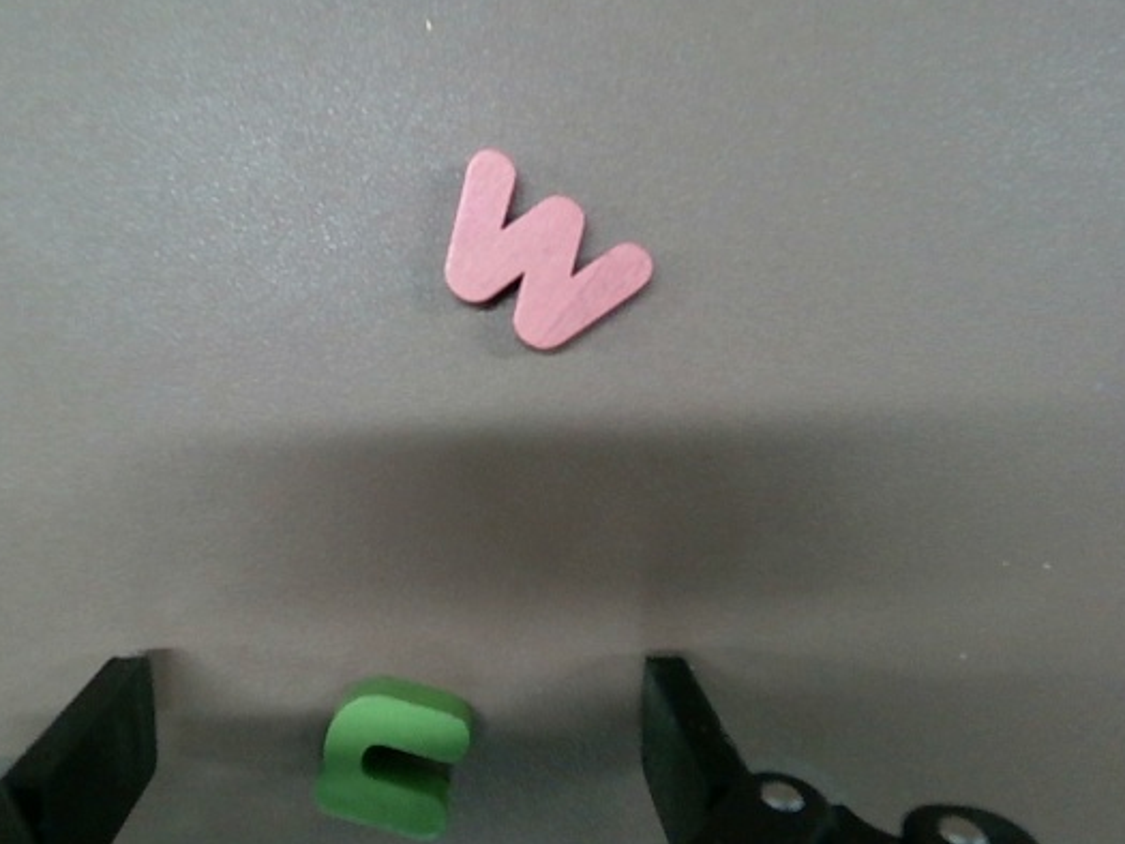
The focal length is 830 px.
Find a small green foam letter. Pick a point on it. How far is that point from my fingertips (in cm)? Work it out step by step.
Where the fingertips would meet: pixel (400, 674), depth ≈ 16.4 cm
Small green foam letter: pixel (395, 735), depth ≈ 14.2 cm
Ahead = object depth - fingertip depth = 14.2 - 16.4 = -2.2 cm
Right of the fingertips ≈ 0.1 cm
Down from the fingertips ≈ 0.2 cm
Straight-line distance = sqrt(ahead^2 + right^2 + down^2) = sqrt((-2.2)^2 + 0.1^2 + 0.2^2) = 2.2 cm
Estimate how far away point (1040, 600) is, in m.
0.146
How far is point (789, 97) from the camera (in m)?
0.144
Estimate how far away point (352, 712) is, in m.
0.142
